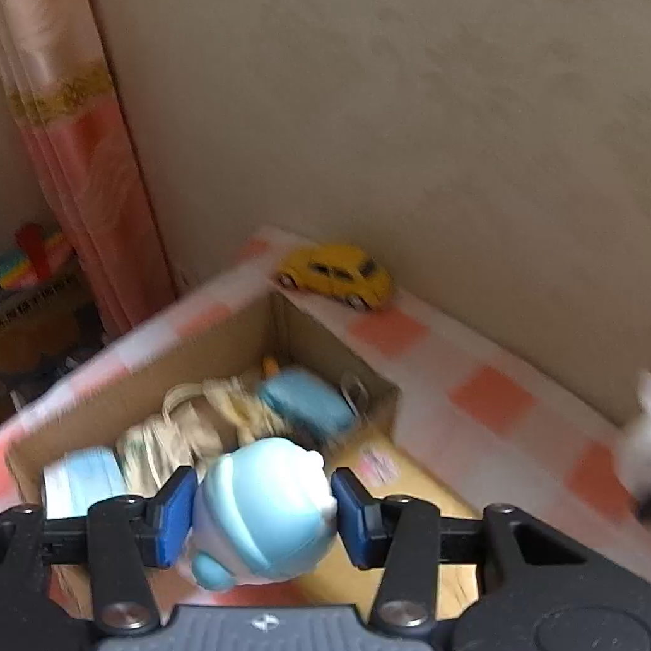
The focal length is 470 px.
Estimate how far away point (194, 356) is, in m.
0.34
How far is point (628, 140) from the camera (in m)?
0.19
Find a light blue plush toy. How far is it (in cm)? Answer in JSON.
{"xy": [260, 513], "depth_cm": 12.1}
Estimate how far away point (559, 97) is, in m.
0.22
